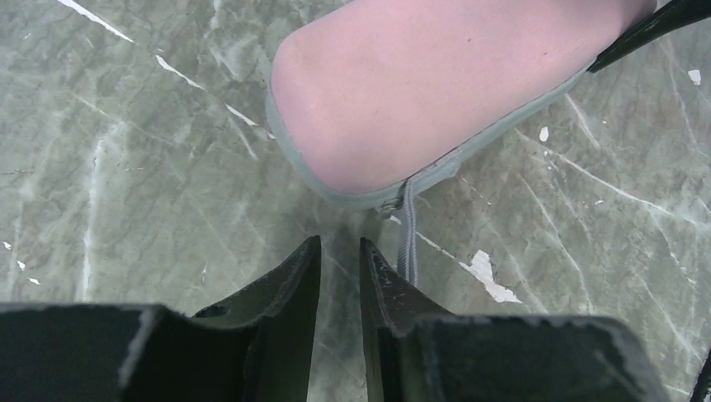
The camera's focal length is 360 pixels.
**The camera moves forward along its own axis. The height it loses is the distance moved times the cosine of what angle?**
11°.

